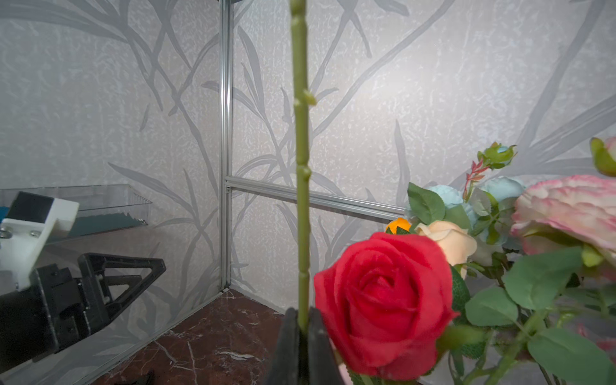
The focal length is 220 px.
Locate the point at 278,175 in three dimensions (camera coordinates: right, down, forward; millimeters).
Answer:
(-69, -56, 717)

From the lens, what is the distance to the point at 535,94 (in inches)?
15.95

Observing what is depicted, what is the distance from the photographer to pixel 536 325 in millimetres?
152

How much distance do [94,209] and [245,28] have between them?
65.1 cm

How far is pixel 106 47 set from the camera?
0.493 meters

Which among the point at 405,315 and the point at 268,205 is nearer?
the point at 405,315

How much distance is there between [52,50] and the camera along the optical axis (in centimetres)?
42.5

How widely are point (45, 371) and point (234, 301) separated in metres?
0.442

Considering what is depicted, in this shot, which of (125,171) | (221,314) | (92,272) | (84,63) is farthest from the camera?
(221,314)

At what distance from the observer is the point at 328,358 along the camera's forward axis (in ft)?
0.211

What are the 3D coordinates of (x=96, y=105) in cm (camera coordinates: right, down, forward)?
(-46.2, -18.9, 49.3)

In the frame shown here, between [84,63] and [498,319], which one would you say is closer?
[498,319]

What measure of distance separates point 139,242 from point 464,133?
85.8cm

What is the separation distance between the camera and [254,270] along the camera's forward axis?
0.821 m

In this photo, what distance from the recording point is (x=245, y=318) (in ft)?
2.286

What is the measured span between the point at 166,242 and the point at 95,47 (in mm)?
491

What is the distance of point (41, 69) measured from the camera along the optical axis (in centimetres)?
41.8

